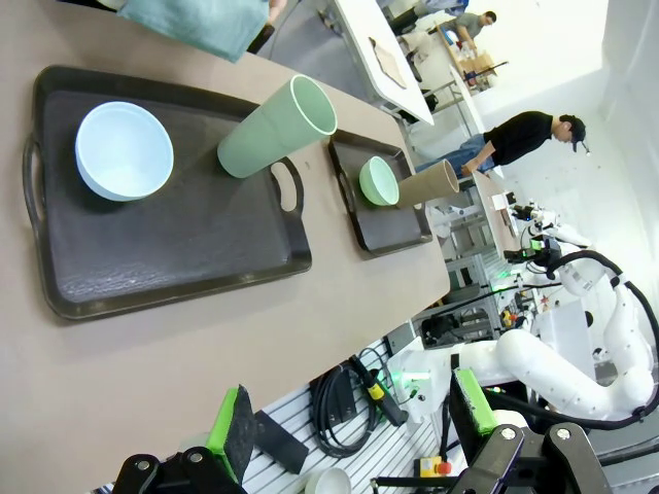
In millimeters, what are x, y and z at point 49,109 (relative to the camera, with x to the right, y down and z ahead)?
(-313, -166, 321)

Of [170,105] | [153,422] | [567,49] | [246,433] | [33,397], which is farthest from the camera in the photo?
[567,49]

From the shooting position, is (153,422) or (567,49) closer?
(153,422)

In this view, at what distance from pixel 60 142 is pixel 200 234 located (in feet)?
0.75

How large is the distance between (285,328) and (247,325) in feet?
0.30

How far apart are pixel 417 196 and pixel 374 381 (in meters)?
0.48

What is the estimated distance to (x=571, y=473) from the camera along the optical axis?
0.226 feet

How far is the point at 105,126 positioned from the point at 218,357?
32.5 cm

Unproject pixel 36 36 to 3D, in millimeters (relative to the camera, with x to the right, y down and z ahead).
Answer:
(-363, -276, 308)

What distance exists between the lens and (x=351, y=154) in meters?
0.88

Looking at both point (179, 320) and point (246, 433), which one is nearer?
point (246, 433)

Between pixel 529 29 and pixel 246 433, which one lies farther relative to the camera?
pixel 529 29

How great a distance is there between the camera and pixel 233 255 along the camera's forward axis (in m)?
0.54

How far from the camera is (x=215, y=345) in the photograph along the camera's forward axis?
1.554 ft

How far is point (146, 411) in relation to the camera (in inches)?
13.91

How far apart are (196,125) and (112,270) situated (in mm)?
283

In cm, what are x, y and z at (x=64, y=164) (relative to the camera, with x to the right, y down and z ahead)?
(-28.4, -9.9, 33.1)

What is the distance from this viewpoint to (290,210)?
0.68 m

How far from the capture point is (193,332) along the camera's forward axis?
1.460ft

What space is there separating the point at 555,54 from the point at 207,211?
182.91 inches

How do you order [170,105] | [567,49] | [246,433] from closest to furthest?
1. [246,433]
2. [170,105]
3. [567,49]

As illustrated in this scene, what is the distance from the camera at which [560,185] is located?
3.73 m

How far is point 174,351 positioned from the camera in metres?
0.41
